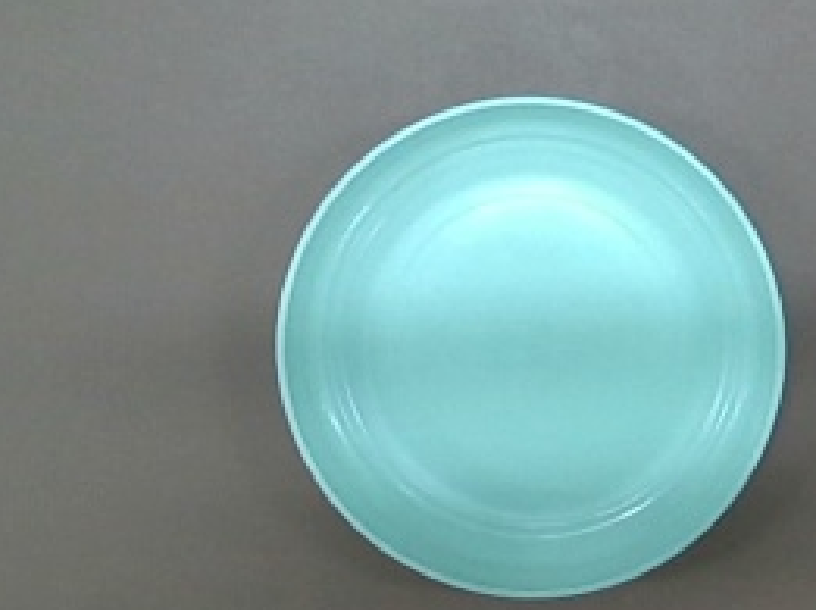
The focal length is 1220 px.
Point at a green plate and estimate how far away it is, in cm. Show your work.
Location: (529, 326)
Edge pixels: (279, 347), (783, 347)
Size in the image = 783 - 279 = 504 px
Actual size ~ 19.7 cm
Depth = focal length * actual size / size in the image = 1220 * 19.7 / 504 = 47.7 cm
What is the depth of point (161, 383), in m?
0.500
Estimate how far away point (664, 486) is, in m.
0.493
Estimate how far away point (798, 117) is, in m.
0.485
